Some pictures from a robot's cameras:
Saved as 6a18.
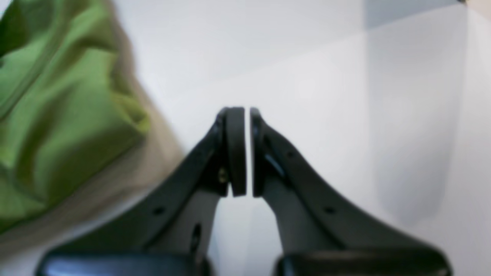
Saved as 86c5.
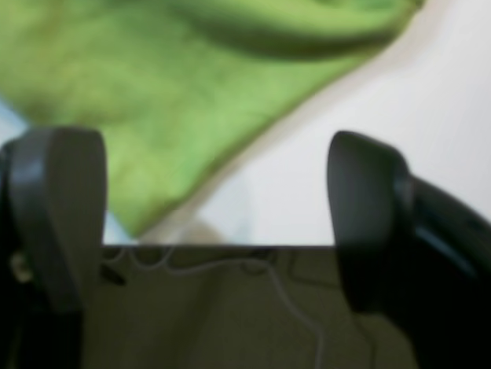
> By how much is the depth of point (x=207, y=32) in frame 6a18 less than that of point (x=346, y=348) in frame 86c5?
77.3 centimetres
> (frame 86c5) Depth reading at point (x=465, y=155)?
16.5 centimetres
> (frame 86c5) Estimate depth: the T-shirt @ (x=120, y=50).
13.4 centimetres
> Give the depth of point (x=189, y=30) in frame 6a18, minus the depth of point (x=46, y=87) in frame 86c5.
7.7 centimetres
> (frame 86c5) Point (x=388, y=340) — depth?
99.6 centimetres
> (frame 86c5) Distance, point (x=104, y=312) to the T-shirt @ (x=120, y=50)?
82.5 centimetres
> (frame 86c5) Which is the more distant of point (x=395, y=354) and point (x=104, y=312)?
point (x=395, y=354)
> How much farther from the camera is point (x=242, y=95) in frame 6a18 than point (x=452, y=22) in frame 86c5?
3.0 centimetres
